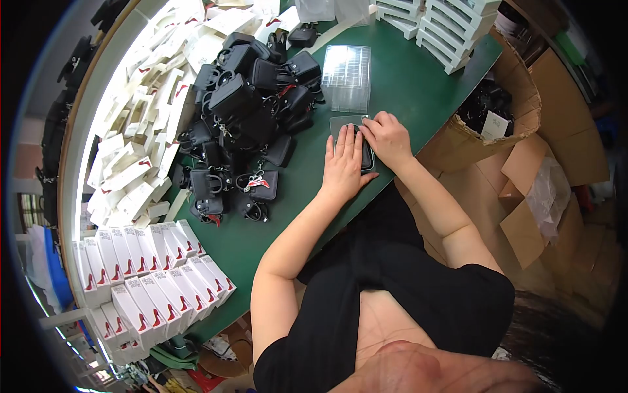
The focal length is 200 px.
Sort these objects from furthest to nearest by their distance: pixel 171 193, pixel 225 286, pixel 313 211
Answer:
pixel 171 193 → pixel 225 286 → pixel 313 211

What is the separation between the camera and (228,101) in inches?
11.62

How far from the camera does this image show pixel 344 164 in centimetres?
39.9

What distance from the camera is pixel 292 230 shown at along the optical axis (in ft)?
1.219

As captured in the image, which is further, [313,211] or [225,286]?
[225,286]

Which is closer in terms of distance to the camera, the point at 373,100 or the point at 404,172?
the point at 404,172

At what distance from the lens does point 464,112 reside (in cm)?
59.0

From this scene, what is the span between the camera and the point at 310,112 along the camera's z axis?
475 mm

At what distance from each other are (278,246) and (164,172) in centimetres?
51.9

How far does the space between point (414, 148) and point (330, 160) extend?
0.213 m

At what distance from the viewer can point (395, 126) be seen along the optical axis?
0.365 metres

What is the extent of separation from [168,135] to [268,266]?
428 millimetres

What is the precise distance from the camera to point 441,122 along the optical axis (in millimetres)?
414

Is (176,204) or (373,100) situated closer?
(373,100)

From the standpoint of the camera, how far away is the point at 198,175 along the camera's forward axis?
399mm

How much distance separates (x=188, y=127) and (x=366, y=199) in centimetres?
51.3

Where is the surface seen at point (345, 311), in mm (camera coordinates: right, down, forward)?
(30, 141, 221)

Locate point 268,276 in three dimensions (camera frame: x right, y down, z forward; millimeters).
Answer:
(-96, 142, 335)

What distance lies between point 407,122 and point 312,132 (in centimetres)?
23.4

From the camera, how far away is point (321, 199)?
38.6 cm

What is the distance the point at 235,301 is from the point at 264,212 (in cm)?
30.9

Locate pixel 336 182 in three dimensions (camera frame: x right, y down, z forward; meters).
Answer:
(0.029, -0.030, 0.391)

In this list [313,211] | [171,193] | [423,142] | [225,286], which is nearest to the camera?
[313,211]
